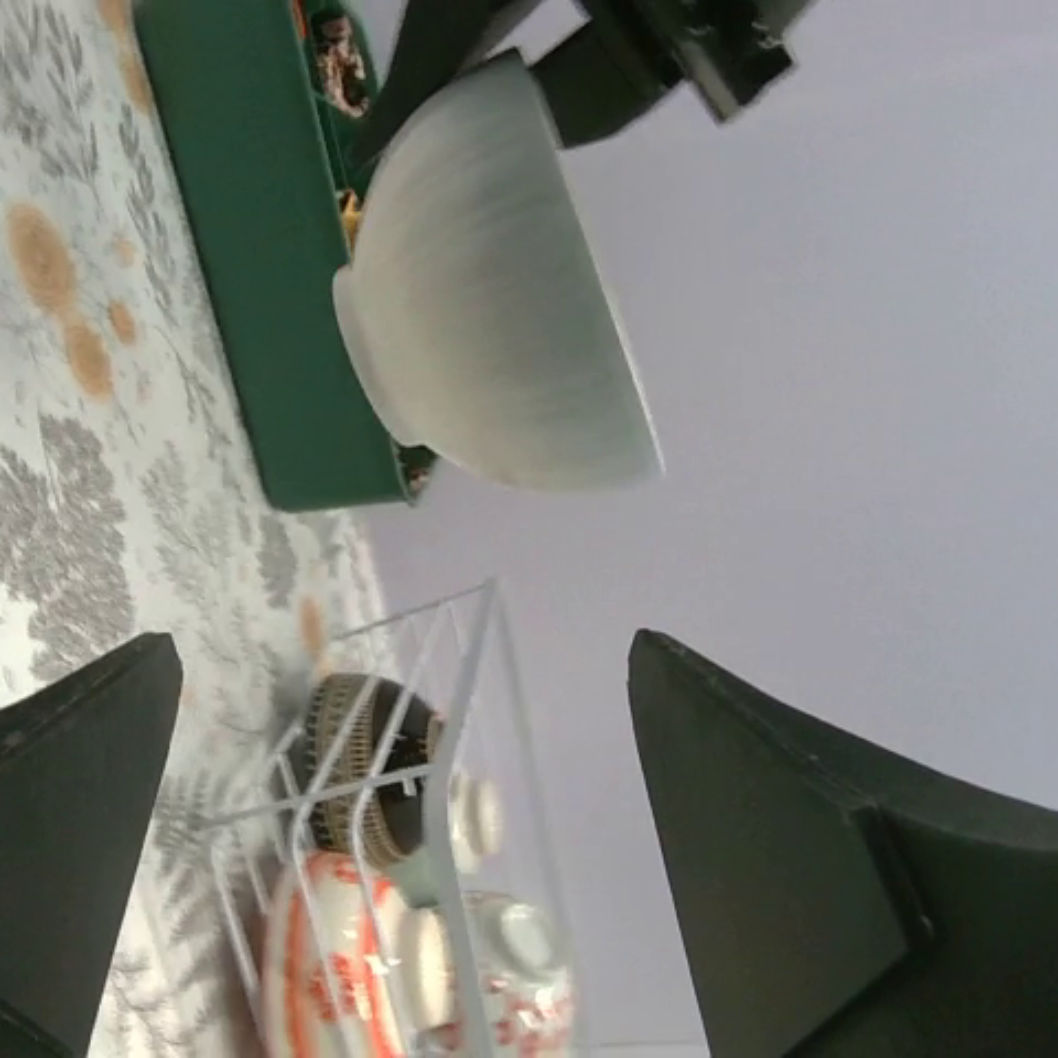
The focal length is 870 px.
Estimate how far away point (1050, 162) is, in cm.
59.8
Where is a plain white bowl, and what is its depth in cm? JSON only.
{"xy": [479, 325], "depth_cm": 19.0}
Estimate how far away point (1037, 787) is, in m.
0.715
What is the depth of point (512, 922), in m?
0.517
